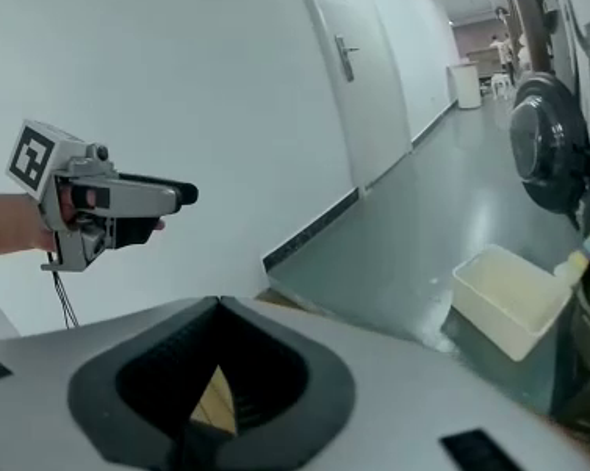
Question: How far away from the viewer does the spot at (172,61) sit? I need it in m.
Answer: 0.673 metres.

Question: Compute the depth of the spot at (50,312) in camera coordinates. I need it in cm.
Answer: 57.9 centimetres.

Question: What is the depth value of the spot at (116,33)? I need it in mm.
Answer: 489 millimetres.

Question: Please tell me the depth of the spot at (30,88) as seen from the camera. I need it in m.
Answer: 0.350 metres.

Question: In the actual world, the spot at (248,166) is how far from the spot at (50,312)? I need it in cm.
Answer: 102.9 centimetres.

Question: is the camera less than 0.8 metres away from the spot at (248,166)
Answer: No.

